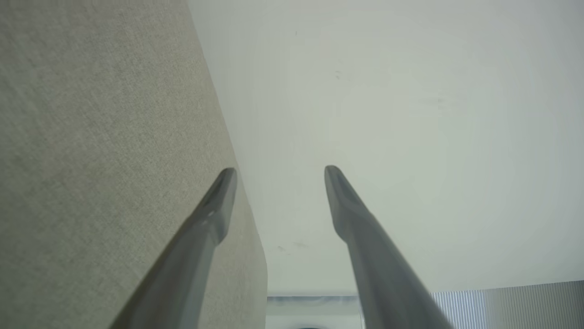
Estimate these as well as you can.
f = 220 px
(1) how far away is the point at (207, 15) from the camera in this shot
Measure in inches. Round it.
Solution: approx. 19 inches
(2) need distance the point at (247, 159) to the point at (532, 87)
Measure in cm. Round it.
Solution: approx. 82 centimetres
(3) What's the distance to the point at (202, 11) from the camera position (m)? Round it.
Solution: approx. 0.47 metres
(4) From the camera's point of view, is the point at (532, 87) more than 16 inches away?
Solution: yep
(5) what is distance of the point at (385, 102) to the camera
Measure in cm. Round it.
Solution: approx. 60 centimetres
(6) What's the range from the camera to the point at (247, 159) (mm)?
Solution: approx. 704 millimetres
